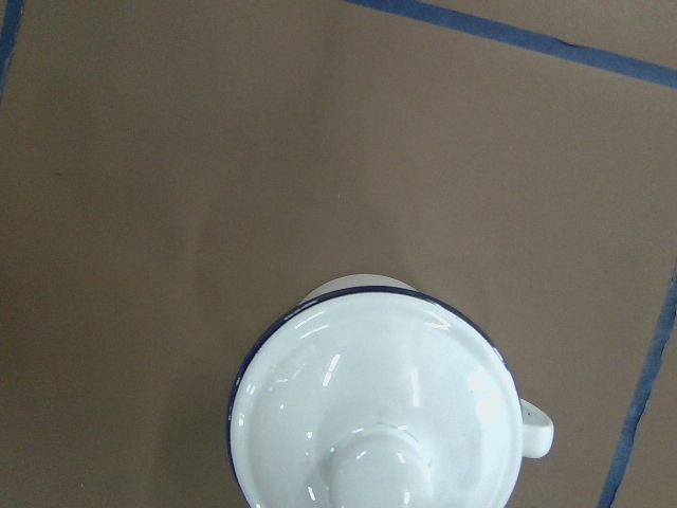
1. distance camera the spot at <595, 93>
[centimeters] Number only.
26.5
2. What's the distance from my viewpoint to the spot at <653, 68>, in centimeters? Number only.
26.4
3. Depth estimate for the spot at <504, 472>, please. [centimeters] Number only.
16.5
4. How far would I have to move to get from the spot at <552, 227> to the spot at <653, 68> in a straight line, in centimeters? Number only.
10.0
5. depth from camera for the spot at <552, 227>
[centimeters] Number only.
27.2
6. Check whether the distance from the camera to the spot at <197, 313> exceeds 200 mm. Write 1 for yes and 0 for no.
1
